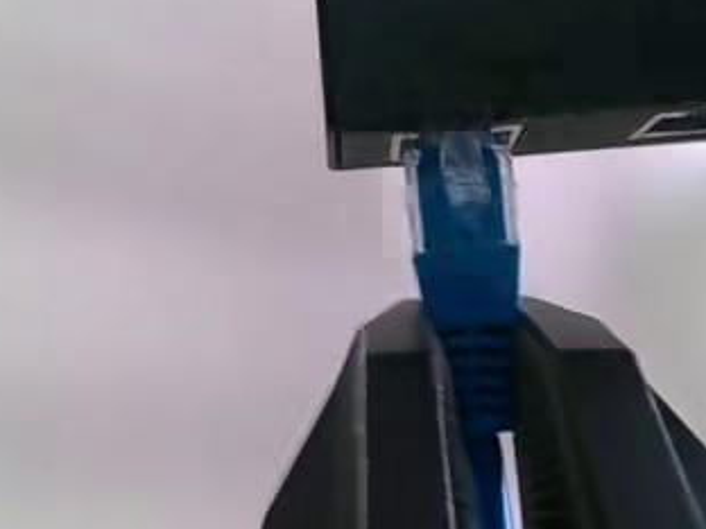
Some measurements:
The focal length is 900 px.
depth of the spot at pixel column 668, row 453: 6.7 cm
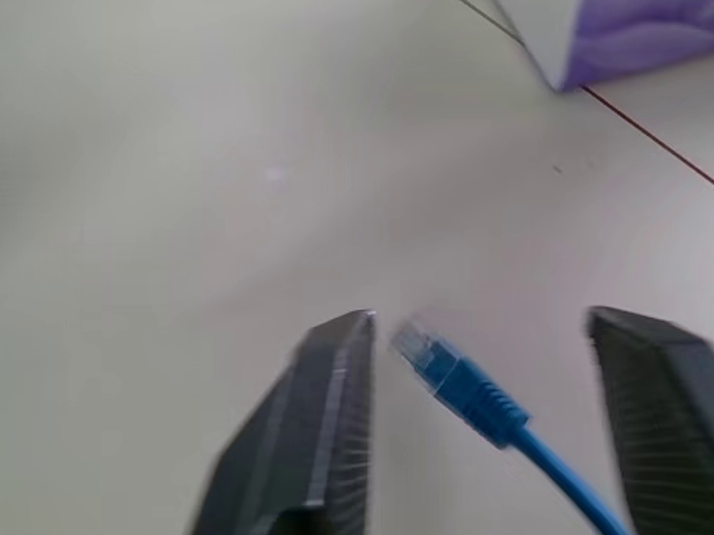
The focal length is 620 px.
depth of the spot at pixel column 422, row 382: 13.5 cm
